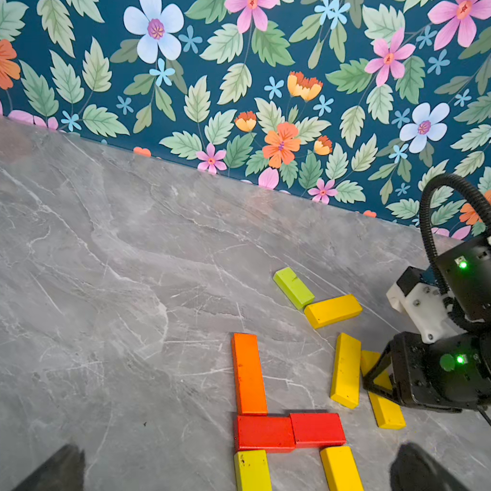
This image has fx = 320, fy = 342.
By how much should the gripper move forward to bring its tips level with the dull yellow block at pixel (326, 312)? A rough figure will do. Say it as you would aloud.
Thirteen inches
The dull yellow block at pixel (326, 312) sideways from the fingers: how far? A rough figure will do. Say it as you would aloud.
Four inches to the right
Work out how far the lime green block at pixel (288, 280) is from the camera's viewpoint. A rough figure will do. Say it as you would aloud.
Eighteen inches
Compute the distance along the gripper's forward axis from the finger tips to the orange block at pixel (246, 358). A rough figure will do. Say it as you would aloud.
Nine inches
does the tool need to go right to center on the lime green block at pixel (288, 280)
Yep
